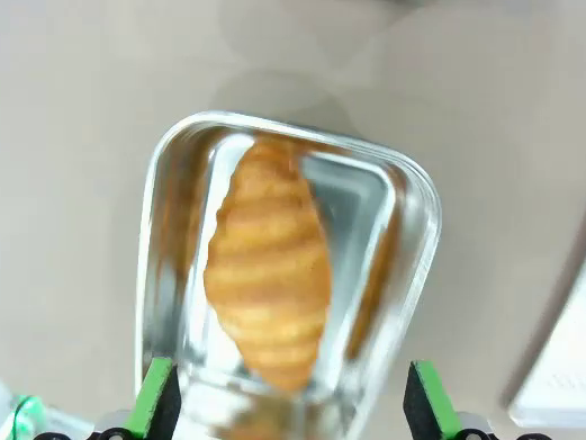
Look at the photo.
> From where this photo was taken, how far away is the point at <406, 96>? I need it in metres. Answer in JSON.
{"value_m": 0.206}
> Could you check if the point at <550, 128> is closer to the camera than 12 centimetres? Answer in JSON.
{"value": false}
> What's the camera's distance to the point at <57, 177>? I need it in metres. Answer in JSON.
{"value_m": 0.236}
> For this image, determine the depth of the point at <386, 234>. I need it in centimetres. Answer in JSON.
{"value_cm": 22.1}
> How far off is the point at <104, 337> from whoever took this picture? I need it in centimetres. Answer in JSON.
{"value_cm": 27.1}
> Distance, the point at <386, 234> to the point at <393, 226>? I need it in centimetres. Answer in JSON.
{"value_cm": 0.6}
